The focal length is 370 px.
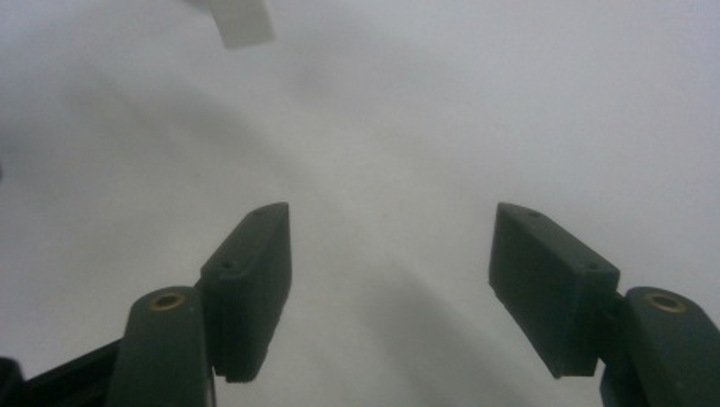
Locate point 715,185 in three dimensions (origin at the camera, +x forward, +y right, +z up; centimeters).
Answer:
(15.4, 15.0, 0.8)

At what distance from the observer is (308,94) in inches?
7.88

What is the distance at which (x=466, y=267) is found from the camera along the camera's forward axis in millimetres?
141

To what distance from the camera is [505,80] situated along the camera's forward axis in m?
0.20

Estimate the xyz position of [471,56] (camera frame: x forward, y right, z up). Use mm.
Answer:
(210, 64, 85)

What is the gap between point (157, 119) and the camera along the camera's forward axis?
0.20 m

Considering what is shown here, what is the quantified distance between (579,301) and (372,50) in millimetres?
189

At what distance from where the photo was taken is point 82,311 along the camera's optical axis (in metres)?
0.14

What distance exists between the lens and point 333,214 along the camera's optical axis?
157mm

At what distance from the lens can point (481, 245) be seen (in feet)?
0.48

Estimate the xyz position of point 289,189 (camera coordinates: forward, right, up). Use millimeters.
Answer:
(165, -31, 7)

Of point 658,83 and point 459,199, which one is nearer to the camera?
point 459,199

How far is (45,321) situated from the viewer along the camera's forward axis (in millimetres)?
138

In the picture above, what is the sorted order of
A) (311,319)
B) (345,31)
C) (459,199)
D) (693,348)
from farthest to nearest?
(345,31) > (459,199) > (311,319) > (693,348)

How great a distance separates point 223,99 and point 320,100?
0.05 meters

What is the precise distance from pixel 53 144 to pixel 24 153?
14mm

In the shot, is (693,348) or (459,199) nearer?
(693,348)

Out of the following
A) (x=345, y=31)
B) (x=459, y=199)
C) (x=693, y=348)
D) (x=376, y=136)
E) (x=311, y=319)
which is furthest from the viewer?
(x=345, y=31)

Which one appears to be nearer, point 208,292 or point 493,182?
point 208,292

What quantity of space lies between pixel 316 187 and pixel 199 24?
0.16 metres

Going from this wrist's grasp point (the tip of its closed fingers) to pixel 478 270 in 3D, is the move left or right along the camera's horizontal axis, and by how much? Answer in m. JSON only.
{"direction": "right", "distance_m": 0.036}

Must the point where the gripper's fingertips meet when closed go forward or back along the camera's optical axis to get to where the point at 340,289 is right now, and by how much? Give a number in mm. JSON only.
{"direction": "forward", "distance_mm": 26}

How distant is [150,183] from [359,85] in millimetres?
117

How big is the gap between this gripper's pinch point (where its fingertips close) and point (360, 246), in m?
0.04

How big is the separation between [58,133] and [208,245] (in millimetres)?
119

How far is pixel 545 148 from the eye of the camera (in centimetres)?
17.1

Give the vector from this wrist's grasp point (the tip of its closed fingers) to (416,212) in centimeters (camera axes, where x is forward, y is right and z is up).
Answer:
(4.3, 1.6, 0.5)
